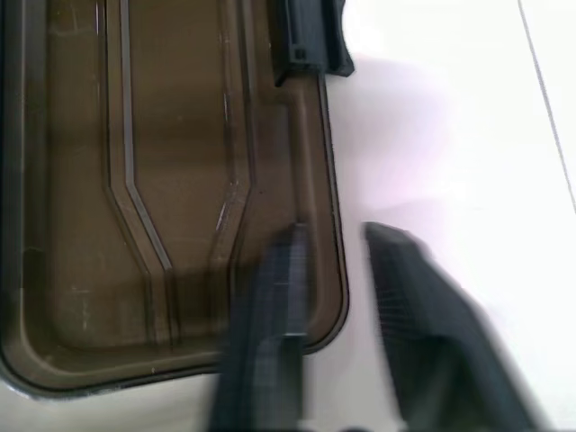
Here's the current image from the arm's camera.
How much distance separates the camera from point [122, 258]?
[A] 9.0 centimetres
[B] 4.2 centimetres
A

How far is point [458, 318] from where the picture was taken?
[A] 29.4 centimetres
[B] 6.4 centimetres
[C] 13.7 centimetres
B

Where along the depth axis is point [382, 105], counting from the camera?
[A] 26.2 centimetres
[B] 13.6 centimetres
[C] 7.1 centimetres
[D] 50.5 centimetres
B

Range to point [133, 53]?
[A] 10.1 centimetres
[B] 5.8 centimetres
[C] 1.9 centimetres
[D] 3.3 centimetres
A

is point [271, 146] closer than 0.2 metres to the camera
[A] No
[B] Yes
B

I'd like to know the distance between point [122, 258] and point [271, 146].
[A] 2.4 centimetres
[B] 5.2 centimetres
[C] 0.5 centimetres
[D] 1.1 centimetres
B

